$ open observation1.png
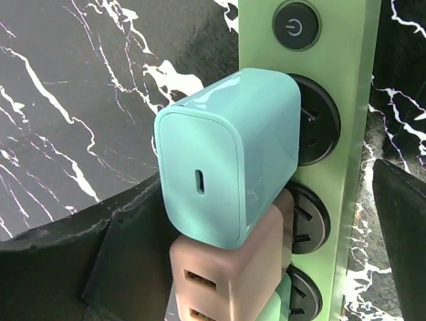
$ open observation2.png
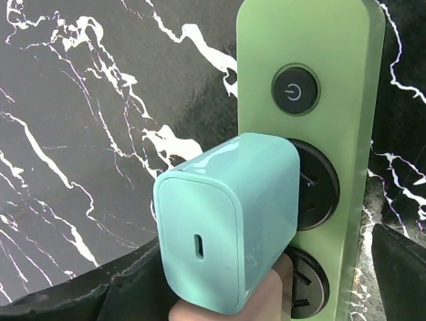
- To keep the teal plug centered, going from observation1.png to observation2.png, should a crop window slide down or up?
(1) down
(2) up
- (1)
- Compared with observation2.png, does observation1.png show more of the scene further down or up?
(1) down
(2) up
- (1)
